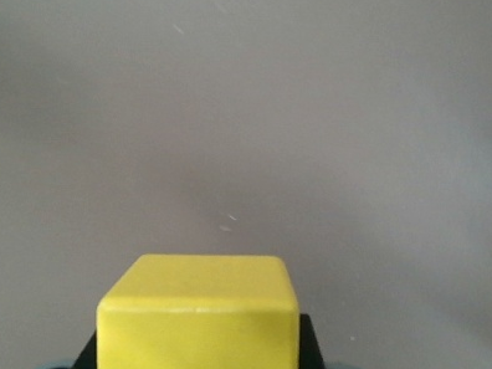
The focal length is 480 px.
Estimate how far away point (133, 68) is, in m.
0.356
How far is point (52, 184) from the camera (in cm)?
37.7
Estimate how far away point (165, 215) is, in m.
0.384
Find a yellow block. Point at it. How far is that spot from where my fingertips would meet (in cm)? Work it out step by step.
Where the fingertips would meet: pixel (211, 339), depth ≈ 16.4 cm
Yellow block: pixel (196, 331), depth ≈ 11.8 cm
Ahead = object depth - fingertip depth = 11.8 - 16.4 = -4.6 cm
Right of the fingertips ≈ -0.1 cm
Down from the fingertips ≈ -1.9 cm
Total distance = √(ahead² + right² + down²) = √((-4.6)² + (-0.1)² + (-1.9)²) = 5.0 cm
